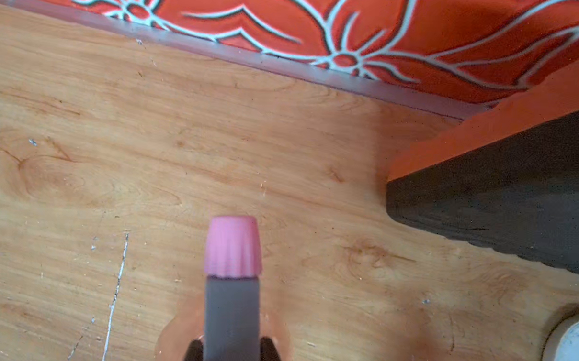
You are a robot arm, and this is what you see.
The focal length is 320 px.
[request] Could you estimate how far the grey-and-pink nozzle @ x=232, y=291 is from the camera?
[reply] The photo places the grey-and-pink nozzle @ x=232, y=291 at a depth of 77 millimetres.
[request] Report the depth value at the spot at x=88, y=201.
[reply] The spot at x=88, y=201 is at a depth of 257 millimetres.
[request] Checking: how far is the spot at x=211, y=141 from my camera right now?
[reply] The distance between the lens and the spot at x=211, y=141 is 299 millimetres.
